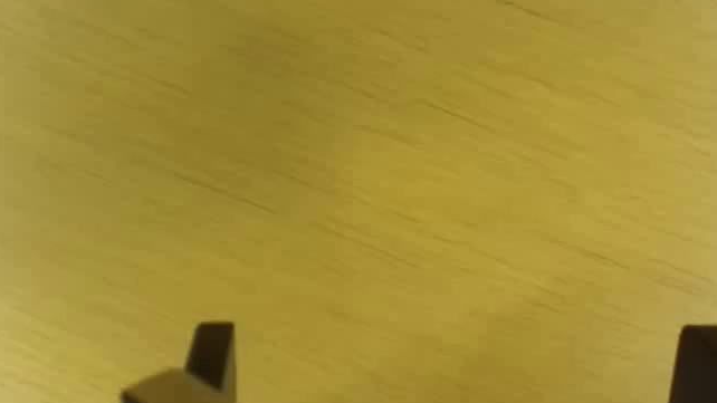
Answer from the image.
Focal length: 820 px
depth of the yellow table at pixel column 300, row 111 = 31.6 centimetres
depth at the spot at pixel column 371, row 0 = 30.8 centimetres
depth reading for the spot at pixel column 26, row 90 = 32.5 centimetres
